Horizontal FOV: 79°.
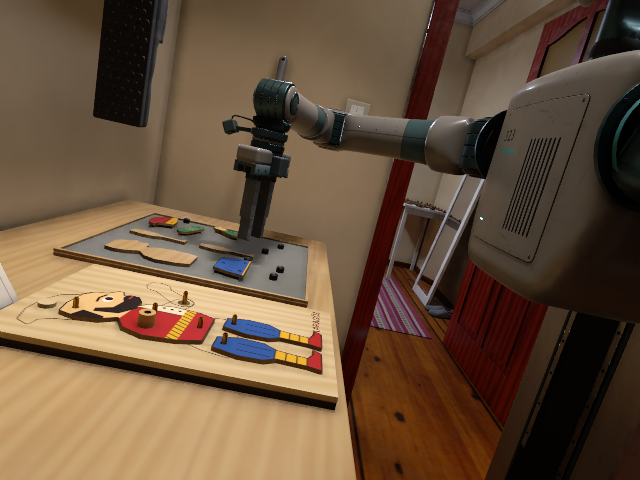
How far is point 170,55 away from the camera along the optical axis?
4.071 ft

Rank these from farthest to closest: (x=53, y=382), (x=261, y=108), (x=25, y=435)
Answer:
(x=261, y=108)
(x=53, y=382)
(x=25, y=435)

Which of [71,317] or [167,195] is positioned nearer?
[71,317]

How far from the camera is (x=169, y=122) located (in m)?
1.31

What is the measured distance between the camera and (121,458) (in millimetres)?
293

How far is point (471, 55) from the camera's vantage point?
3859mm

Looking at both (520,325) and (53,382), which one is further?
(520,325)

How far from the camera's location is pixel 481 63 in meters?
3.80

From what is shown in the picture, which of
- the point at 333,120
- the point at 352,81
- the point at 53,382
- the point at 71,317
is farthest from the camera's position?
the point at 352,81

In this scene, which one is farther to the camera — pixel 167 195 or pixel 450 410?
pixel 450 410

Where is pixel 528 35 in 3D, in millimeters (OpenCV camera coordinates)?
(1588, -1557, 2975)

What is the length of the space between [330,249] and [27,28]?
1.00 meters

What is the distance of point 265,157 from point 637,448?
2.271 feet

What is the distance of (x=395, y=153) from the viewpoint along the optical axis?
0.90m

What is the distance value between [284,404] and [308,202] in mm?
1024

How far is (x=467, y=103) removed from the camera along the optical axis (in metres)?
3.94

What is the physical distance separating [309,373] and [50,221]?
671 mm

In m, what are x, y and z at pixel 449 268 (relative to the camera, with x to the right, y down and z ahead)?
(1.156, 0.254, 3.487)

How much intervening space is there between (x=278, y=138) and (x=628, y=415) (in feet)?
2.20

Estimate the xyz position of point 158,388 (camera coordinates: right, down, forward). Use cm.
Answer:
(-15.7, 14.4, 37.9)

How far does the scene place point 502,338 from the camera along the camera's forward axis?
76.26 inches

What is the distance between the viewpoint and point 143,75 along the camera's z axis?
19.5 cm

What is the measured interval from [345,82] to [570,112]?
937mm
